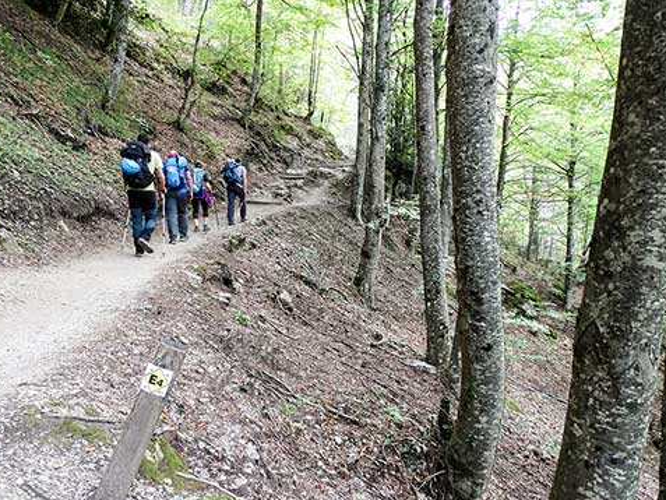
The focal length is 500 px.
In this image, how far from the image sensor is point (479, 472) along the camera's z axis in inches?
203

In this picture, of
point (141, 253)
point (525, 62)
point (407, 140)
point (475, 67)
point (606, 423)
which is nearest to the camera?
point (606, 423)

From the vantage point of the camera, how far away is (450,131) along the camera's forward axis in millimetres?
4793

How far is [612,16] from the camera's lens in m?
14.7

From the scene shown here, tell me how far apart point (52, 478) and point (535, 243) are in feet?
110

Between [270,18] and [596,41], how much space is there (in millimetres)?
12471

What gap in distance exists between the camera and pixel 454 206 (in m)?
4.88

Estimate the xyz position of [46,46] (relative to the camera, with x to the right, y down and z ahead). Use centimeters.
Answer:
(-769, -546, 1321)

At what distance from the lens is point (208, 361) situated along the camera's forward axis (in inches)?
233

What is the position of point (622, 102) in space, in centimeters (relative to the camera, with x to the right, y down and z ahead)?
(151, -77, 269)

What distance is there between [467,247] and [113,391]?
3.58 meters

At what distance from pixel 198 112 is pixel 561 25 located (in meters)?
13.4

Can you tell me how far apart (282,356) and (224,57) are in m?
13.1

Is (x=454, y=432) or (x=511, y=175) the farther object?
(x=511, y=175)

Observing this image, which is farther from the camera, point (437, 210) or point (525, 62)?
point (525, 62)

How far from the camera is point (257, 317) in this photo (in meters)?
8.16

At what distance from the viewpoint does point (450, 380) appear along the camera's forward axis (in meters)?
7.71

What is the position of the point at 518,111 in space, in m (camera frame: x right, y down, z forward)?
(6.68, -5.01, 18.43)

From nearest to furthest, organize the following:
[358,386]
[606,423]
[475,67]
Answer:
[606,423] < [475,67] < [358,386]

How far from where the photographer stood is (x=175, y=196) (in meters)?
10.8

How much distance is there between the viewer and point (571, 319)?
1580 centimetres

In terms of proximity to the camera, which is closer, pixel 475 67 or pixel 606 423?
pixel 606 423

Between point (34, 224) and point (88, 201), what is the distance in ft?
5.44
